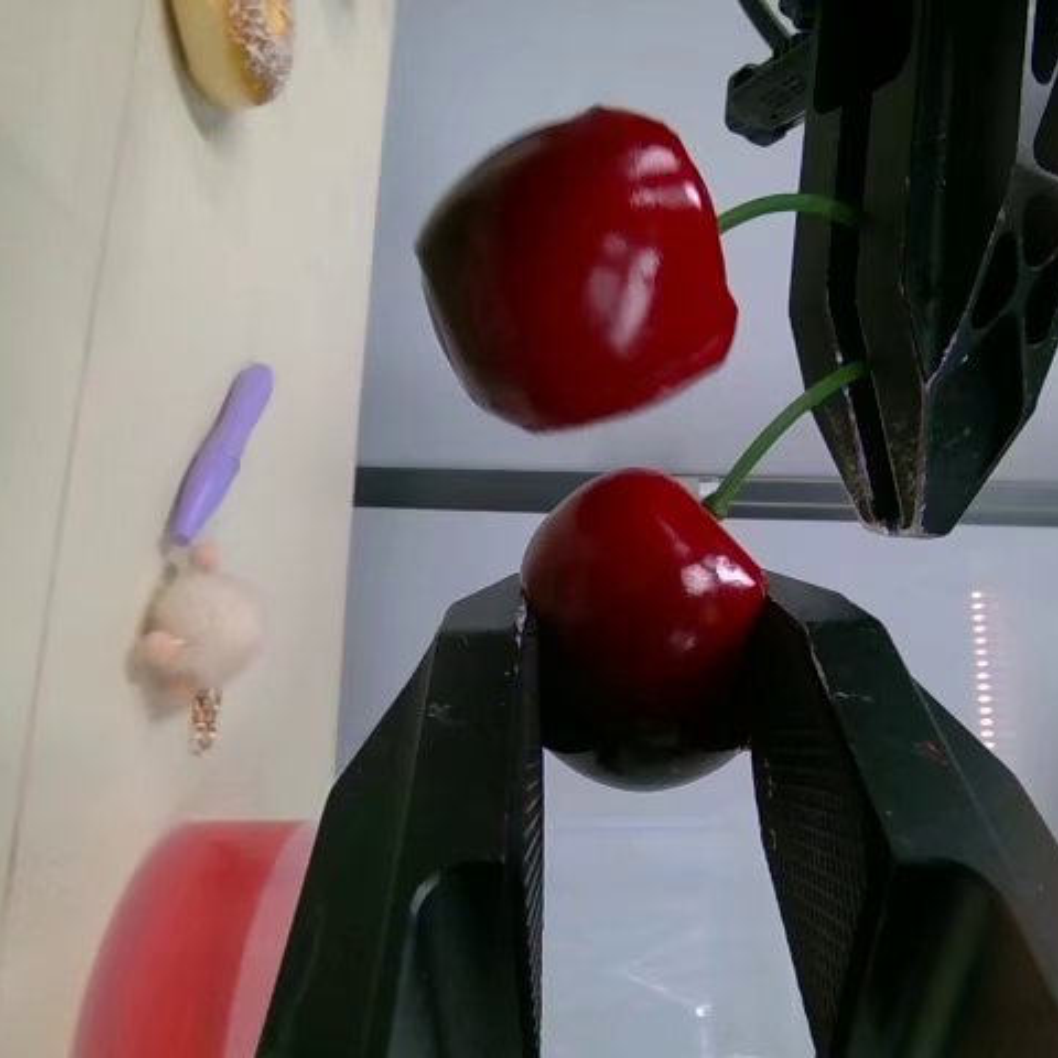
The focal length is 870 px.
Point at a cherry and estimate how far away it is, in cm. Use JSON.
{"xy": [569, 254], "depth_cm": 7.5}
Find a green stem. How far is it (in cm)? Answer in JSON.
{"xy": [825, 208], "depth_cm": 9.8}
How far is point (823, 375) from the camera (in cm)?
10.6
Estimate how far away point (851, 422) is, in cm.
10.0
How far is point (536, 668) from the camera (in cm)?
8.3
